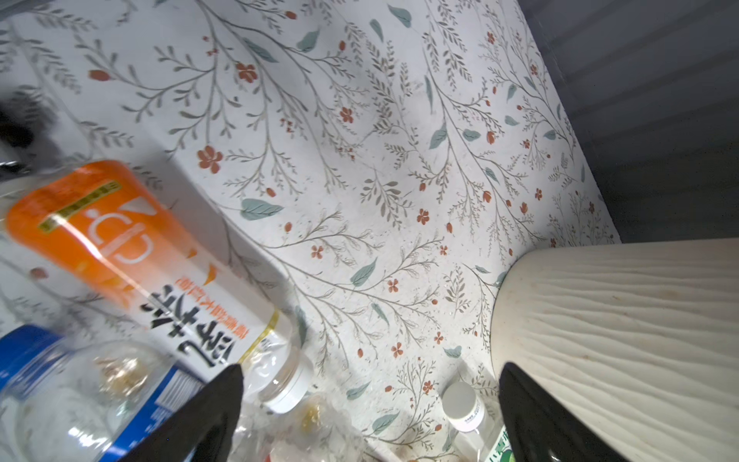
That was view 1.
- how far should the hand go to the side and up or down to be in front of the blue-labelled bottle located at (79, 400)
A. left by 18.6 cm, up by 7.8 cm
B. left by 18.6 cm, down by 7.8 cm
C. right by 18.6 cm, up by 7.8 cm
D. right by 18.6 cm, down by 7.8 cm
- B
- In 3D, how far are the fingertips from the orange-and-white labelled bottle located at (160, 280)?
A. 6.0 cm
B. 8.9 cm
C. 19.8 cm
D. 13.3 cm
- D
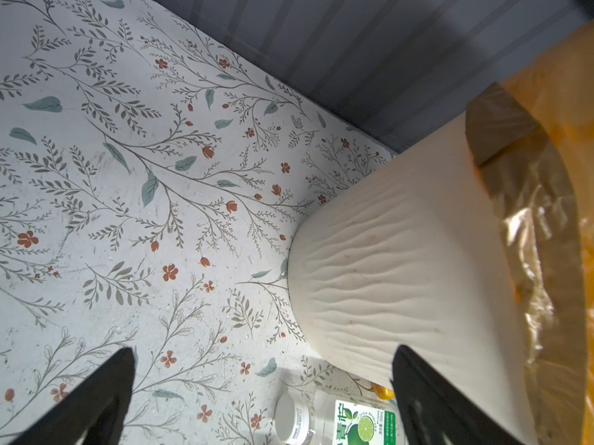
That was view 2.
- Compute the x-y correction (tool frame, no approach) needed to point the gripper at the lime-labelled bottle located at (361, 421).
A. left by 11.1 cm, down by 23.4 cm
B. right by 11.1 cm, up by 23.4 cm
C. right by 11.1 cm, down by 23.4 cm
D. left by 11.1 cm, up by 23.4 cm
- C
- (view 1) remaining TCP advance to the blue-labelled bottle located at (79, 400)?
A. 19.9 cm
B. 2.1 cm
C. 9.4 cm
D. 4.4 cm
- D
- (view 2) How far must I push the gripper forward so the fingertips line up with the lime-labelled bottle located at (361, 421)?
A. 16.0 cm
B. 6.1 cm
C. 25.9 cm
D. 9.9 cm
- D
